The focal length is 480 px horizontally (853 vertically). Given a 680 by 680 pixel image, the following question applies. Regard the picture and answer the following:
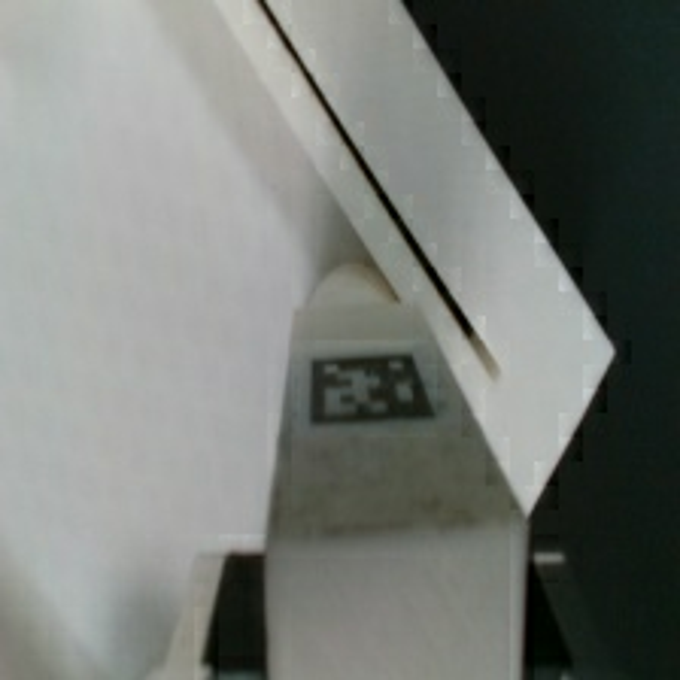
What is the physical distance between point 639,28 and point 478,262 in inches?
2.58

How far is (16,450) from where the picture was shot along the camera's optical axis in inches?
5.96

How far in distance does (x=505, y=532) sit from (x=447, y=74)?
0.096 metres

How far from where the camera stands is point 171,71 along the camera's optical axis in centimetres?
13.6

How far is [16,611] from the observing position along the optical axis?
158 mm

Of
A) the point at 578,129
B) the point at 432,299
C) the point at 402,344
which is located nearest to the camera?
the point at 402,344

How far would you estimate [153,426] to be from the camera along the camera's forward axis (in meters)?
0.149

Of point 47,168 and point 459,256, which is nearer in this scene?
point 459,256

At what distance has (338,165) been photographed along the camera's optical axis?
0.114 metres

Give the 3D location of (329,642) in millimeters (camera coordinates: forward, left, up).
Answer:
(60, 2, -22)

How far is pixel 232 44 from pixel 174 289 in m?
0.044

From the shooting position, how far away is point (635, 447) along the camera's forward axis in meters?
0.149

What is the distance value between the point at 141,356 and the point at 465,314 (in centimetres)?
9.7

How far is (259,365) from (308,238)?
27 millimetres

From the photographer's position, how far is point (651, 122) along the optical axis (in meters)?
0.137

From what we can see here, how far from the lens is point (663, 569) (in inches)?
6.07

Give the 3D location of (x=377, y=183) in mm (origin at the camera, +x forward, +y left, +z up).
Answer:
(117, -8, 21)

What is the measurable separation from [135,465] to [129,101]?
0.204 feet

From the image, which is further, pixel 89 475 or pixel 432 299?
pixel 89 475

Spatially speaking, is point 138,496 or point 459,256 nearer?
point 459,256

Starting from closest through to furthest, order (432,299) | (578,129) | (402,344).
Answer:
(402,344), (432,299), (578,129)

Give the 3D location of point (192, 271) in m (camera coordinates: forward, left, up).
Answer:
(0.143, 0.045, 0.011)

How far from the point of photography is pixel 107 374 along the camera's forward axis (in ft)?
0.484
